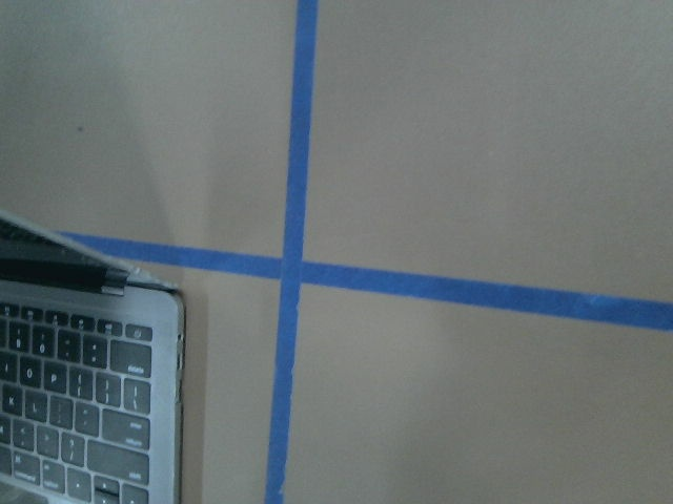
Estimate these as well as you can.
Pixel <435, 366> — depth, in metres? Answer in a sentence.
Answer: Relative to the camera, pixel <435, 366> sits at a depth of 0.20 m.
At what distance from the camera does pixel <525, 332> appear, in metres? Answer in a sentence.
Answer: The range from the camera to pixel <525, 332> is 0.19 m.
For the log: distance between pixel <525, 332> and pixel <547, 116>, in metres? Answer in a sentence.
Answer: A straight line from pixel <525, 332> to pixel <547, 116> would be 0.08 m long.
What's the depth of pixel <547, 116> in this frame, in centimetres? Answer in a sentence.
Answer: Pixel <547, 116> sits 18 cm from the camera.
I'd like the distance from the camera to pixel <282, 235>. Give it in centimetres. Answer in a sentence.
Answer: Pixel <282, 235> is at a depth of 22 cm.
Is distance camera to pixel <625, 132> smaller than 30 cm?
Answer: yep
